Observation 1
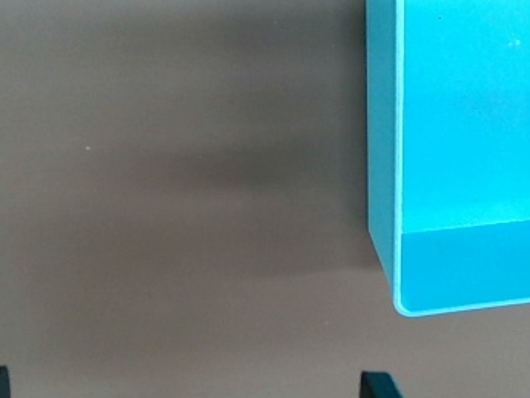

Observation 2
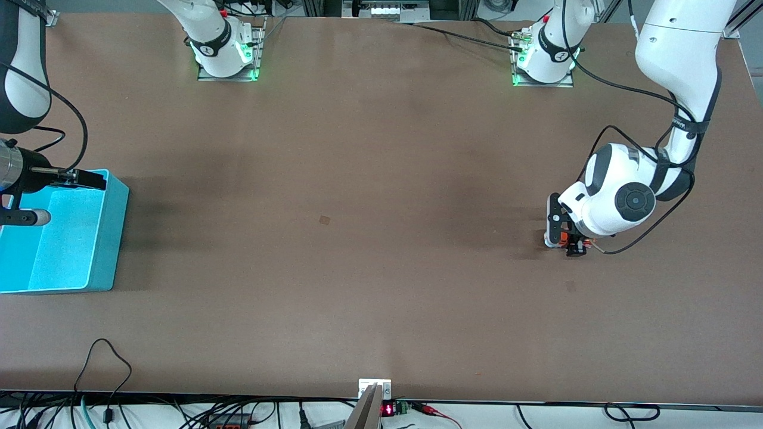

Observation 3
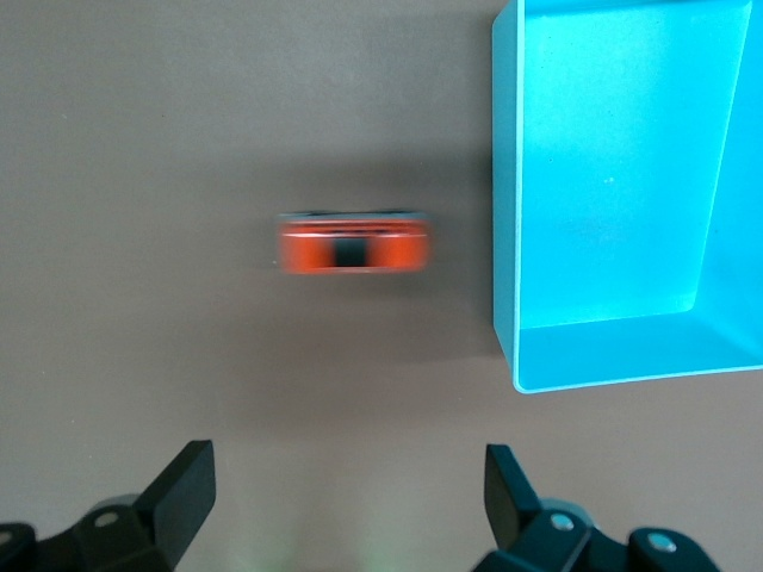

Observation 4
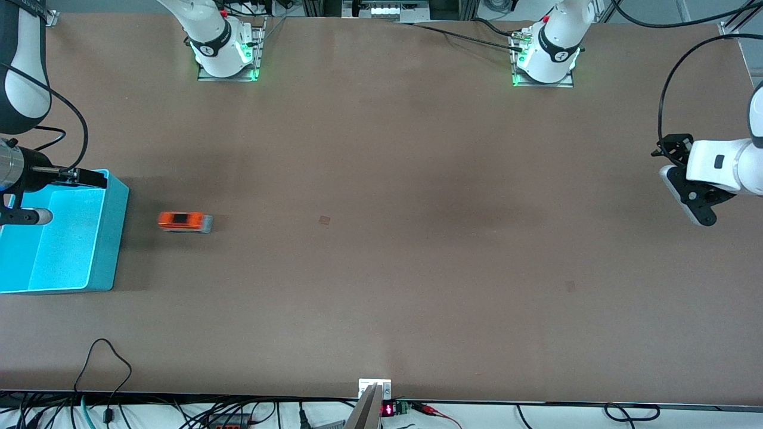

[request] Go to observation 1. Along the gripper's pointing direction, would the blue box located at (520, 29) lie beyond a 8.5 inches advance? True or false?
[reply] true
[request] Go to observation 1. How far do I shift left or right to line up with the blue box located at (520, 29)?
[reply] right by 9.2 inches
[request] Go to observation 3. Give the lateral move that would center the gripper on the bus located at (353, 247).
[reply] left by 0.6 inches
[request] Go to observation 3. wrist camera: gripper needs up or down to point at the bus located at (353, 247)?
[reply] up
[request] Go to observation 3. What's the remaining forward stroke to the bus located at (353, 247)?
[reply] 10.2 inches
